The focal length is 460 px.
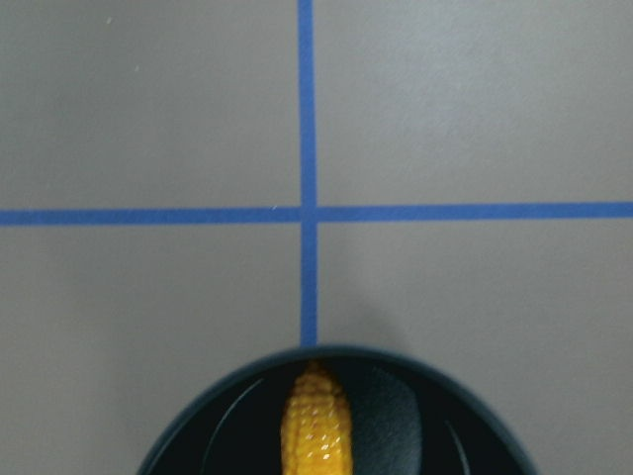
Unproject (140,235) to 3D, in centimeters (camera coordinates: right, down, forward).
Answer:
(-10.8, 0.0, 27.9)

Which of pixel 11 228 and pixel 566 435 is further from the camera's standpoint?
pixel 11 228

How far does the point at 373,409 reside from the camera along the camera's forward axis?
0.256 m

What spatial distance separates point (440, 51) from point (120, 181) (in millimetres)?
222

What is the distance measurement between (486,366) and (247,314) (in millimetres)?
143

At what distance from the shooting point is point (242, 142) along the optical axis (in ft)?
0.948

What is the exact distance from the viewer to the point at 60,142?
289mm

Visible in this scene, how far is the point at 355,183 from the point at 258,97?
8.4 cm

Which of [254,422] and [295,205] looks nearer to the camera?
[254,422]

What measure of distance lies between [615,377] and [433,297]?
0.375 feet

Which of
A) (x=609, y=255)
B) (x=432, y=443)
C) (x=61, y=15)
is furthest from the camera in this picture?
(x=61, y=15)

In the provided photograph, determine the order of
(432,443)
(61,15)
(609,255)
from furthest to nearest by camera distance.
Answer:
(61,15), (609,255), (432,443)

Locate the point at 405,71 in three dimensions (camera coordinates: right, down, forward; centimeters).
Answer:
(5.7, -10.7, 29.6)

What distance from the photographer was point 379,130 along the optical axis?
0.290 metres

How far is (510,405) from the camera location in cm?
26.3

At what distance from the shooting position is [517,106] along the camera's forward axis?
0.958ft

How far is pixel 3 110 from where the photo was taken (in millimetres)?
293

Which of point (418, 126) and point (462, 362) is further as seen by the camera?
point (418, 126)

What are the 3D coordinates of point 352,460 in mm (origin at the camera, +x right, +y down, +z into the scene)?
(20, 124, 252)

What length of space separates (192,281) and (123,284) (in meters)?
0.042

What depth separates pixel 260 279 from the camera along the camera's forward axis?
0.901 ft

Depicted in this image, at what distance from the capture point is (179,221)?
28.1cm

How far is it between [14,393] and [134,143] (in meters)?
0.163
